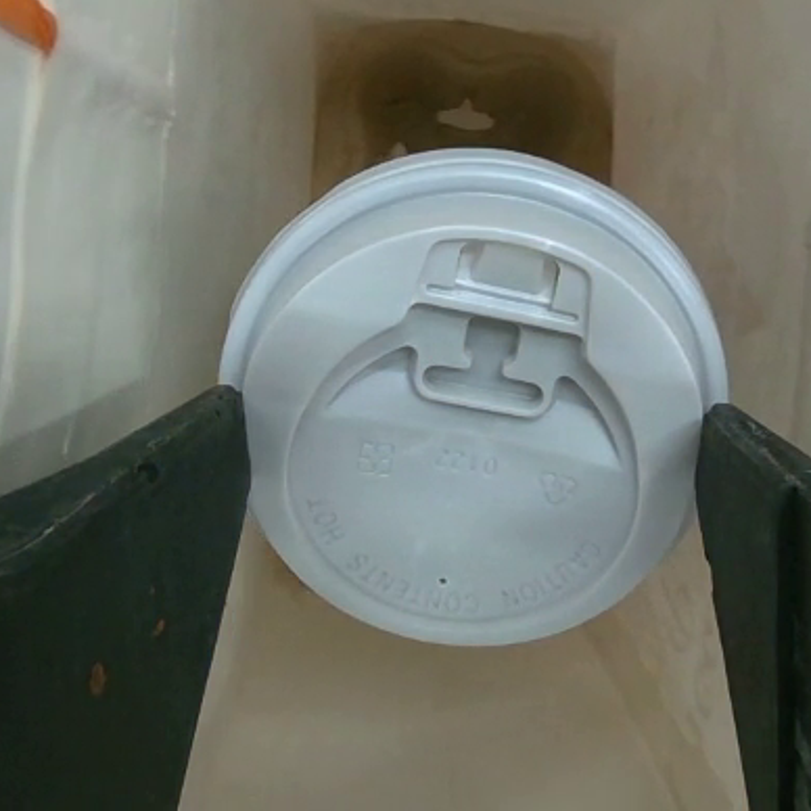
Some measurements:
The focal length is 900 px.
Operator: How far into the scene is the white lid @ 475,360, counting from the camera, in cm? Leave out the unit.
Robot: 14.3
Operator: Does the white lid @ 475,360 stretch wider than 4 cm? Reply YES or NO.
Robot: YES.
